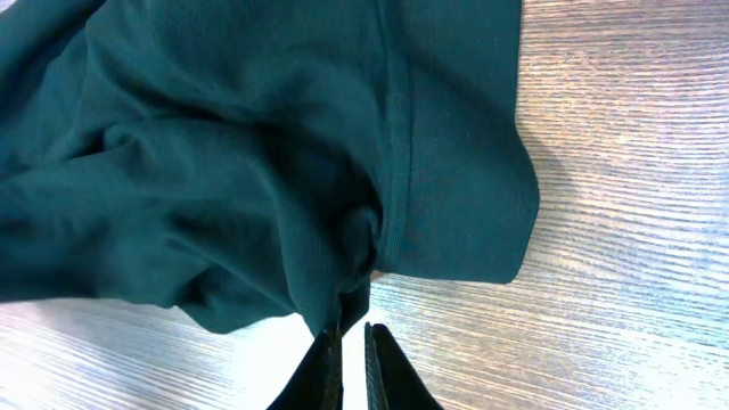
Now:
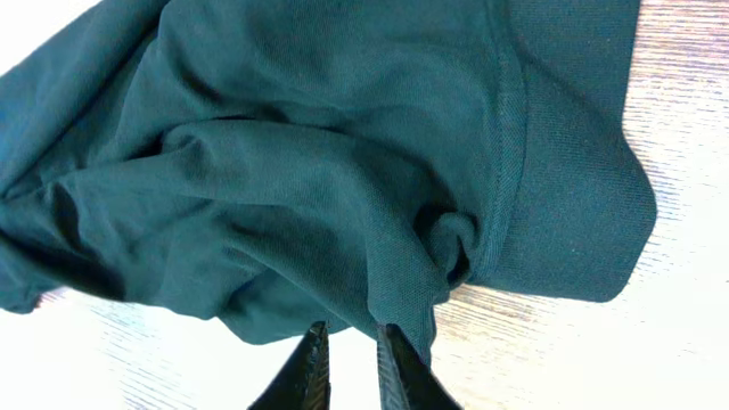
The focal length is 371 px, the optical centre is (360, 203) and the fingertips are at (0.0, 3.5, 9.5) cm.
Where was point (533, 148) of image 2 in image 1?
[419, 144]
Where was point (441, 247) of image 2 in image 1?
[351, 237]
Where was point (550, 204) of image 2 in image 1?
[442, 195]
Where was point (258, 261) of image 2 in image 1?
[201, 254]
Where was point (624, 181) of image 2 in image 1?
[508, 171]
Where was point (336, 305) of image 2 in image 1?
[274, 293]
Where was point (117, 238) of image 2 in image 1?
[75, 236]
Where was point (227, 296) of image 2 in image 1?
[182, 287]
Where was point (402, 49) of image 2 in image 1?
[303, 55]
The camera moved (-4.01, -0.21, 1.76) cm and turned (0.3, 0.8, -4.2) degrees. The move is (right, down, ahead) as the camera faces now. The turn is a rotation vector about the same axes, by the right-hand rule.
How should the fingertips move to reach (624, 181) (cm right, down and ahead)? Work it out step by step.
Match in image 1: (508, 171)
Lens distortion: small
With the camera's turn undone = (508, 171) rotated by (-0.3, -0.8, 4.2) degrees = (504, 184)
Disparity in x = 504 - 624 = -120 px
Pixels from centre = 504 - 360 = 144 px
Depth = (focal length * move right - pixels from centre * move ahead) / disparity = (371 * (-4.01) - 144 * 1.76) / (-120) = (-1487.71 - 253.44) / (-120) = -1741.15 / (-120) = 14.5 cm
Right of the camera = (x - centre x) * depth / focal length = (624 - 360) * 14.5 / 371 = 10.3 cm
Down from the camera = (y - centre y) * depth / focal length = (181 - 203) * 14.5 / 371 = -0.9 cm
Offset = (right, down, depth) - fingertips = (10.3, -0.9, 14.5) - (0.0, 3.5, 9.5) = (10.3, -4.4, 5.0) cm
If I closed now, would that point be between the fingertips? no
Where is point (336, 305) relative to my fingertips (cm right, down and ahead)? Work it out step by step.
Match in image 1: (274, 293)
Lens distortion: small
With the camera's turn undone = (274, 293) rotated by (-0.3, -0.8, 4.2) degrees = (262, 289)
Disparity in x = 262 - 336 = -74 px
Pixels from centre = 262 - 360 = -98 px
Depth = (focal length * move right - pixels from centre * move ahead) / disparity = (371 * (-4.01) - (-98) * 1.76) / (-74) = (-1487.71 - (-172.48)) / (-74) = -1315.23 / (-74) = 17.8 cm
Right of the camera = (x - centre x) * depth / focal length = (336 - 360) * 17.8 / 371 = -1.2 cm
Down from the camera = (y - centre y) * depth / focal length = (305 - 203) * 17.8 / 371 = 4.9 cm
Offset = (right, down, depth) - fingertips = (-1.2, 4.9, 17.8) - (0.0, 3.5, 9.5) = (-1.2, 1.4, 8.3) cm
If I closed now, would that point be between the fingertips? no
